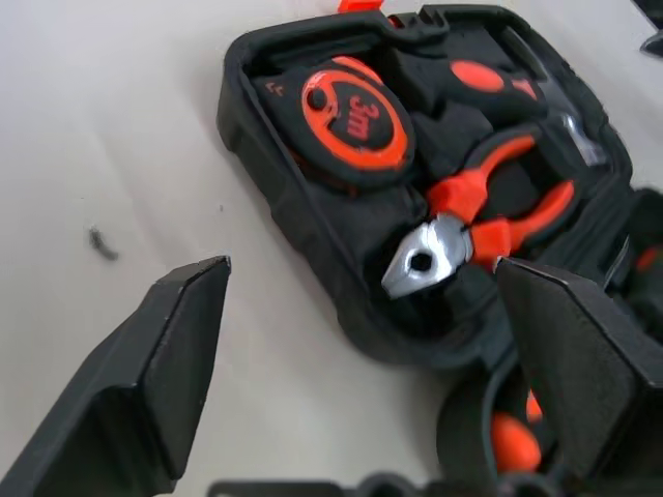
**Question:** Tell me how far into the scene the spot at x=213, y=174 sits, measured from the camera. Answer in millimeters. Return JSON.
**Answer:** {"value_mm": 152}

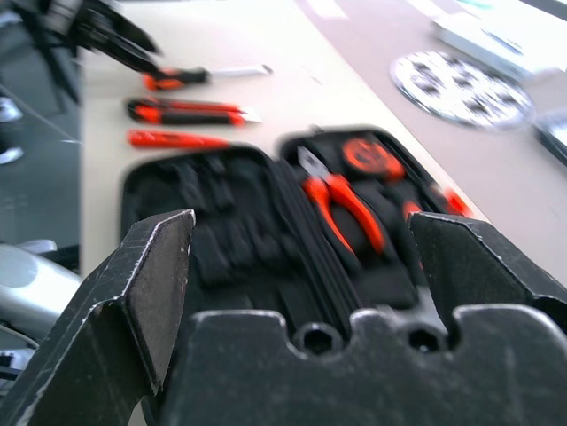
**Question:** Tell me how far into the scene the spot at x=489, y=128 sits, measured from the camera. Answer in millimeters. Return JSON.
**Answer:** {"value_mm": 454}

